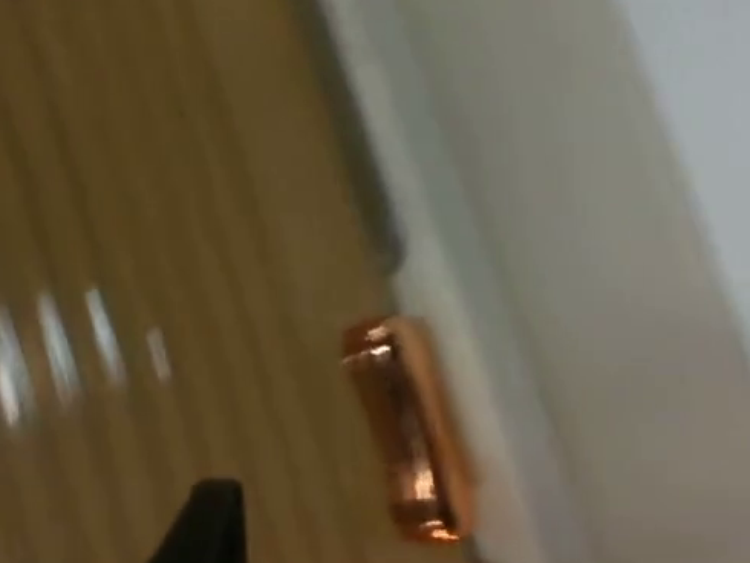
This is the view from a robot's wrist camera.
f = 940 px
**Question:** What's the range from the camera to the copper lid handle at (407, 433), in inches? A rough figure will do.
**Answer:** ~7 inches

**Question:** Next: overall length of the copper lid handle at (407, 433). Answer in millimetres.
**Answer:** ~43 millimetres

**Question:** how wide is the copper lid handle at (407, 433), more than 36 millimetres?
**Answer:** no

